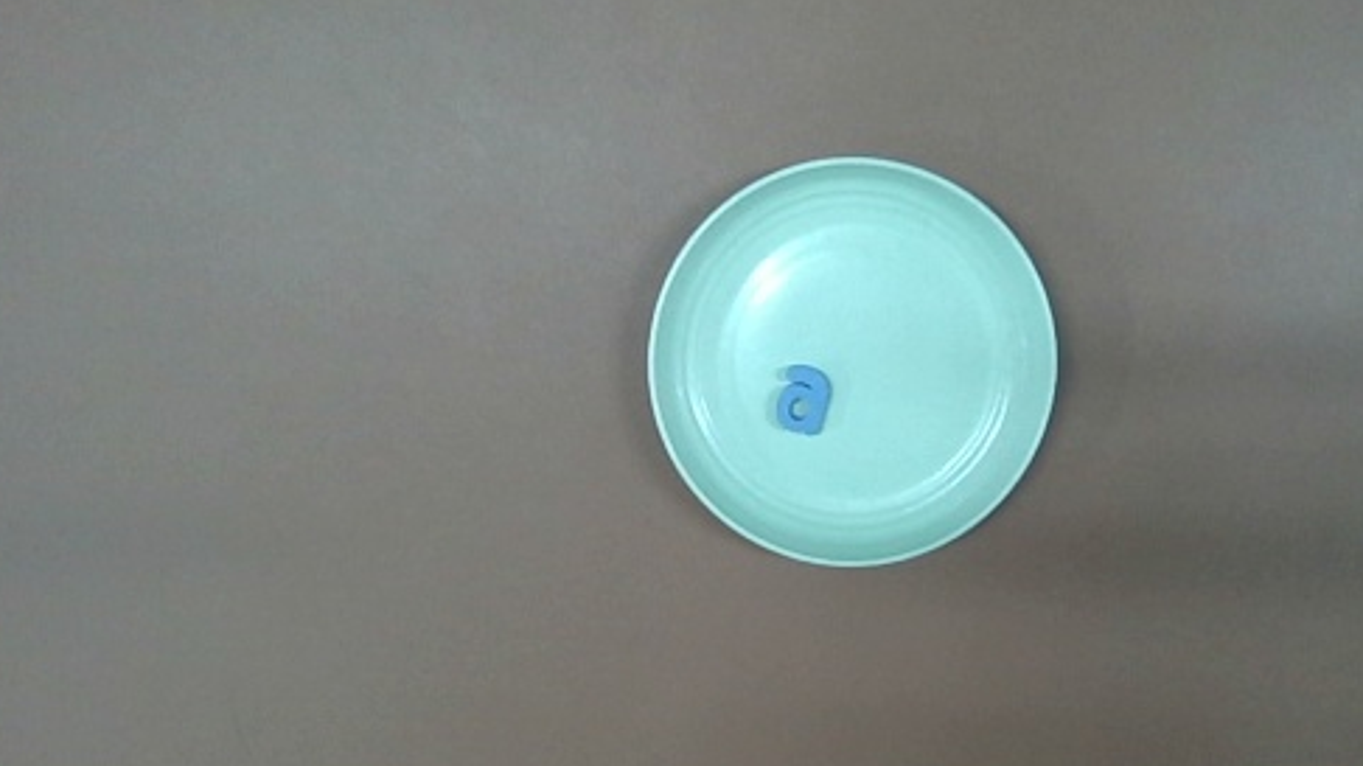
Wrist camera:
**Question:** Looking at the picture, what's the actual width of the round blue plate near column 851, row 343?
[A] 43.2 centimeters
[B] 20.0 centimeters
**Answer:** B

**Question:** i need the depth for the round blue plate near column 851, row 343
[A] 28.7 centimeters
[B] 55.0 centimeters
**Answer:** B

